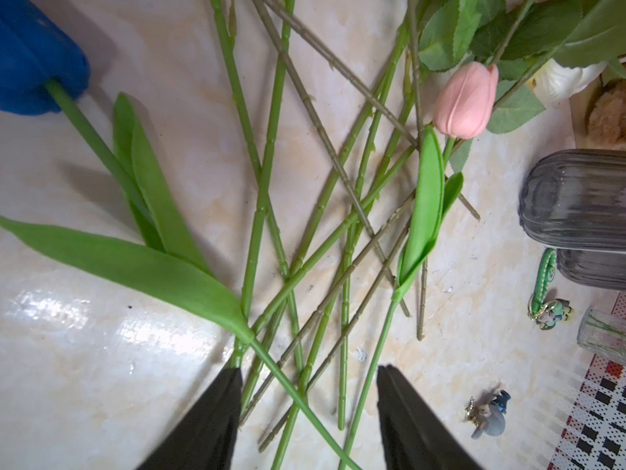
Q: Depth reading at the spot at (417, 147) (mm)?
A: About 191 millimeters
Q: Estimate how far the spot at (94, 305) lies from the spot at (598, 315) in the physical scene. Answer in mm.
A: About 760 millimeters
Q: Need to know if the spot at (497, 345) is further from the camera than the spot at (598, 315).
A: No
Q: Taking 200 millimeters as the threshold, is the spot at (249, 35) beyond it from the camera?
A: No
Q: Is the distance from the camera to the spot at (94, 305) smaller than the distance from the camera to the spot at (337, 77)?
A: Yes
